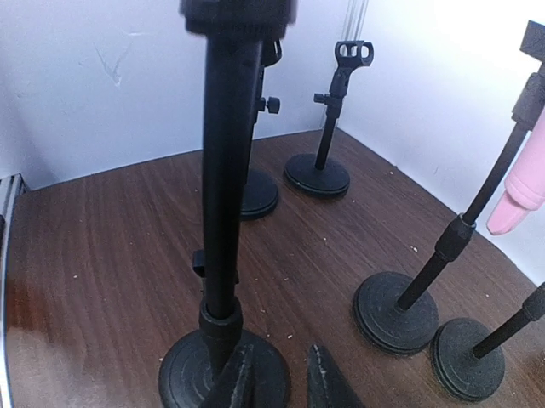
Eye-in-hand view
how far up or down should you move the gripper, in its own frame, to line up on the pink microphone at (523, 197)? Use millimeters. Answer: up by 36
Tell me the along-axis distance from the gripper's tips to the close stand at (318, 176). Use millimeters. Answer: 383
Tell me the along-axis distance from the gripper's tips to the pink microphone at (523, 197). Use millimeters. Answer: 61
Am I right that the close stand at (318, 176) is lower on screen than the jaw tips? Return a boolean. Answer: false
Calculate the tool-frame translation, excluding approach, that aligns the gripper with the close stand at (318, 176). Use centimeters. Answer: right by 6.6; down by 6.2
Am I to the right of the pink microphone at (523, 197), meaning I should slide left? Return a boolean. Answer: false
